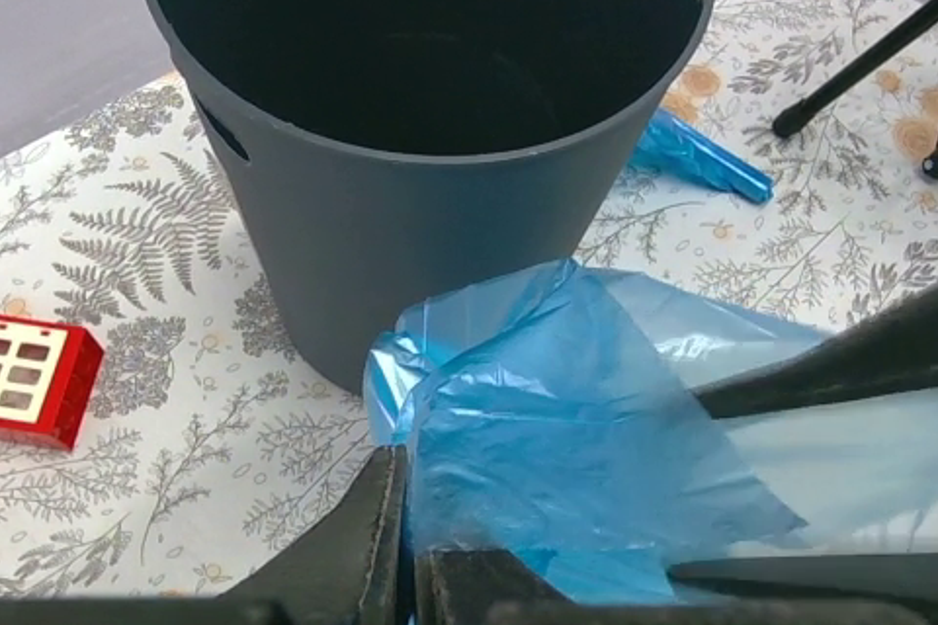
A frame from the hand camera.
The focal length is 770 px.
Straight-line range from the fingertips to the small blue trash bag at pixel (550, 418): 2.9 cm.
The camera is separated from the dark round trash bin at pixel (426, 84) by 42.3 cm.
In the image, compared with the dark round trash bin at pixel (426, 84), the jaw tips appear lower.
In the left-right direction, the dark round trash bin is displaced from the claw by 0.6 cm to the right.
